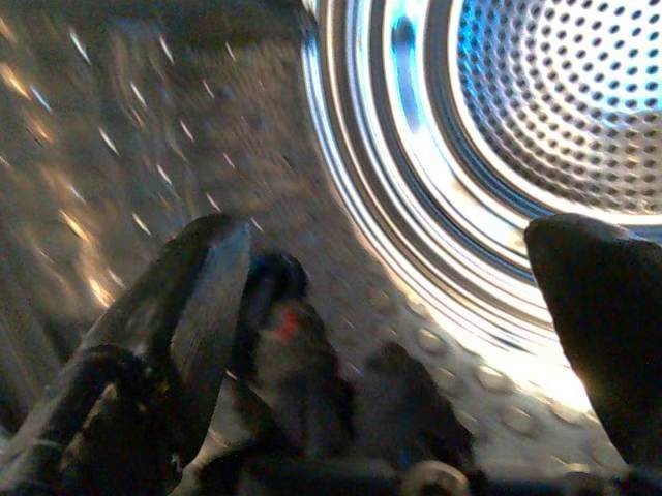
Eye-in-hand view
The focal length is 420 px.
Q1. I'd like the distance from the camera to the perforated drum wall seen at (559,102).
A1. The estimated depth of the perforated drum wall seen at (559,102) from the camera is 0.402 m.

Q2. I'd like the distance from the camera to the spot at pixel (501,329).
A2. The estimated depth of the spot at pixel (501,329) from the camera is 0.407 m.

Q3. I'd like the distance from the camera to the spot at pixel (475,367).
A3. The estimated depth of the spot at pixel (475,367) from the camera is 0.377 m.

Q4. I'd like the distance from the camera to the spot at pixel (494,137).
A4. The estimated depth of the spot at pixel (494,137) from the camera is 0.442 m.

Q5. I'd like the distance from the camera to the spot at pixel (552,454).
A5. The estimated depth of the spot at pixel (552,454) from the camera is 0.305 m.

